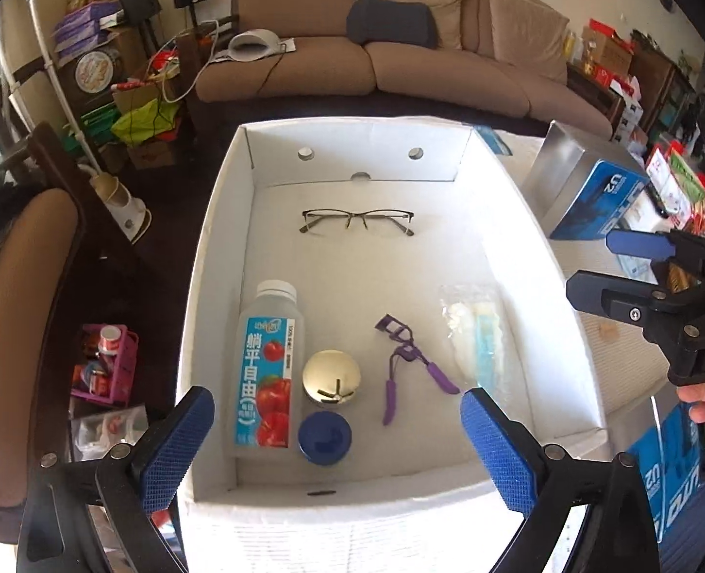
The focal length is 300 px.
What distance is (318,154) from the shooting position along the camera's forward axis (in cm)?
36.8

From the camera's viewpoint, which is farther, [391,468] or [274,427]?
[391,468]

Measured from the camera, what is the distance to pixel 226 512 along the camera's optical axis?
0.412 ft

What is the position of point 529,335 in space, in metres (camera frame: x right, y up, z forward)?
(0.189, -0.050, 0.274)

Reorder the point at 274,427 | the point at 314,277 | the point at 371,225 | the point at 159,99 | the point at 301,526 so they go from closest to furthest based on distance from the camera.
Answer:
the point at 301,526, the point at 274,427, the point at 314,277, the point at 371,225, the point at 159,99

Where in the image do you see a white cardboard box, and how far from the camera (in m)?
(209, 268), 0.211 m

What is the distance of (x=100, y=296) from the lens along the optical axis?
0.725 meters

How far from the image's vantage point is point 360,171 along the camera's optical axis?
0.397 metres

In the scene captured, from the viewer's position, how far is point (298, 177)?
0.395 m

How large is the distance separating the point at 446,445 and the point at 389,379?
0.086 meters

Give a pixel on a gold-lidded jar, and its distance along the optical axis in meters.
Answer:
[332,377], 0.232 meters

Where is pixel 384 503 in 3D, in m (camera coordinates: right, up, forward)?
(0.020, -0.124, 0.138)

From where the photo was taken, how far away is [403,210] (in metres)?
0.384

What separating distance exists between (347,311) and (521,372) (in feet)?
0.674

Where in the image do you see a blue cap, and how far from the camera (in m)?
(324, 436), 0.161 m

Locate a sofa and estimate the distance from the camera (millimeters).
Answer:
(393, 64), 842 millimeters

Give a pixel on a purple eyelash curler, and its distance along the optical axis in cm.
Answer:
(406, 353), 28.5 cm

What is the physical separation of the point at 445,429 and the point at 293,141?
0.374 meters

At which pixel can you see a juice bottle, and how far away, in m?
[269,365], 0.226 m

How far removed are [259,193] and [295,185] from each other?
0.053 metres

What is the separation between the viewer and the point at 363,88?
0.875 m

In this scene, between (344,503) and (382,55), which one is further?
(382,55)

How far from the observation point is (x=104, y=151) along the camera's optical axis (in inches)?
36.63
